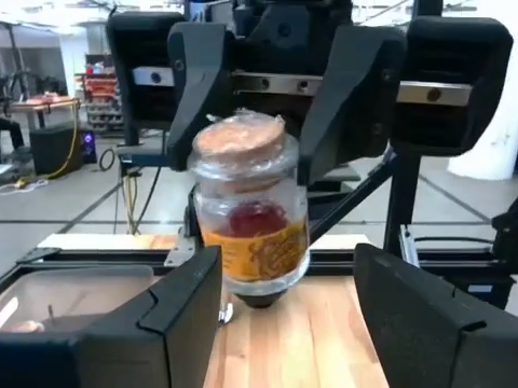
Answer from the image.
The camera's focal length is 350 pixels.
* **depth to the jar at pixel <249, 198>:** 112mm
* **object width the jar at pixel <249, 198>:** 38mm
* **the jar at pixel <249, 198> actual length:** 66mm
